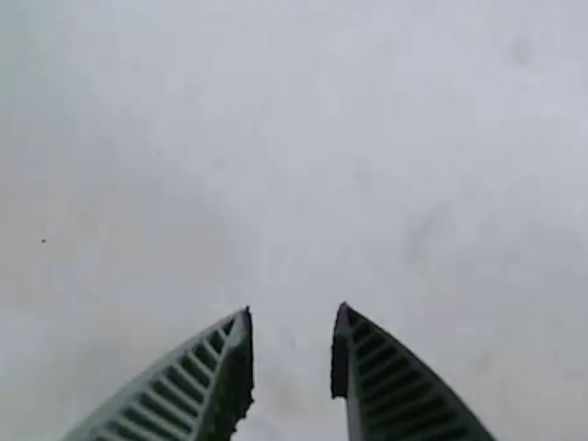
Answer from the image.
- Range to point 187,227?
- The depth at point 187,227 is 6.6 inches.
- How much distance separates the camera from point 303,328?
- The depth at point 303,328 is 6.7 inches.
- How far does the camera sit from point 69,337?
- The camera is separated from point 69,337 by 6.5 inches.
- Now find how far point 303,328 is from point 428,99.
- Straight-line distance, point 428,99 to point 303,328: 3.0 inches.
